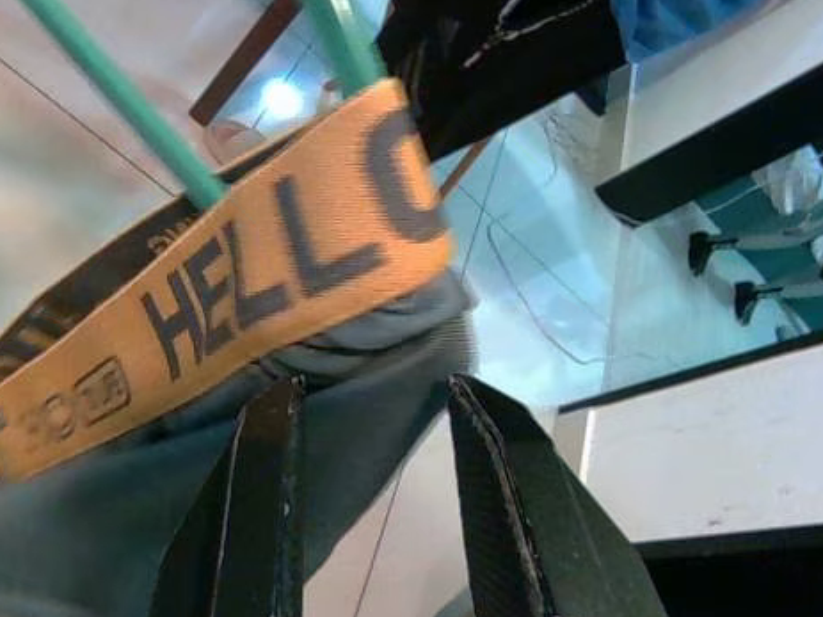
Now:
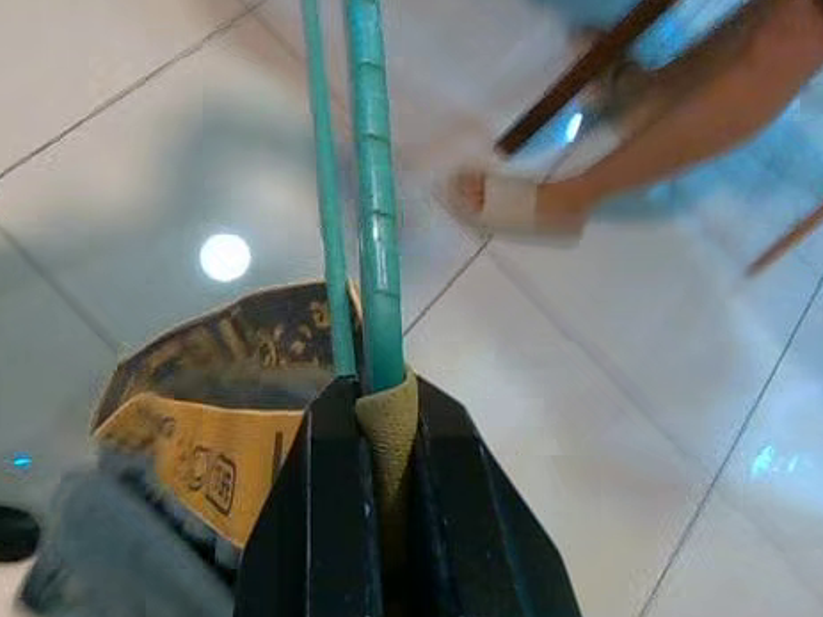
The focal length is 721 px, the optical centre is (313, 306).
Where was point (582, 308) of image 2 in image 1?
hidden
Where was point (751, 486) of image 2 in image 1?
hidden
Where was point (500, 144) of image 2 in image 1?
[197, 111]
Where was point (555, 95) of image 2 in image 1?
[240, 59]
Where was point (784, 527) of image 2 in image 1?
hidden
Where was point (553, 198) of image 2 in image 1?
hidden
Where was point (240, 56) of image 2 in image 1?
out of view
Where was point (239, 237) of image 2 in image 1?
out of view
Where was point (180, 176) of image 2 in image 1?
out of view
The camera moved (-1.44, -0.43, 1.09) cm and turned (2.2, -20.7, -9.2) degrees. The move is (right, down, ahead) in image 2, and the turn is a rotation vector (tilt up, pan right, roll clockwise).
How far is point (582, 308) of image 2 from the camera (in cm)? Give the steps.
In image 1: hidden, so can't triangulate
Estimated depth ≈ 109.1 cm
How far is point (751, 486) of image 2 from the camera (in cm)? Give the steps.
In image 1: hidden, so can't triangulate
Estimated depth ≈ 105.9 cm
